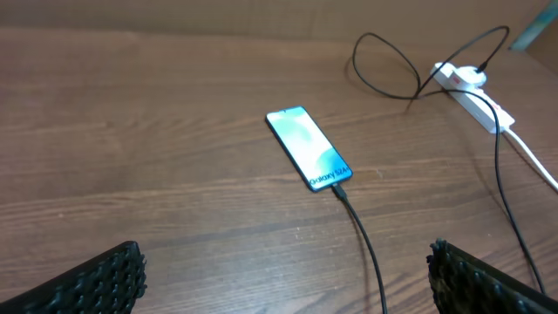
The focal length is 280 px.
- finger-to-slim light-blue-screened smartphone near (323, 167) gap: 33 cm
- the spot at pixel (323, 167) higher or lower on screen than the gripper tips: higher
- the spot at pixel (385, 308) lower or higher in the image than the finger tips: lower
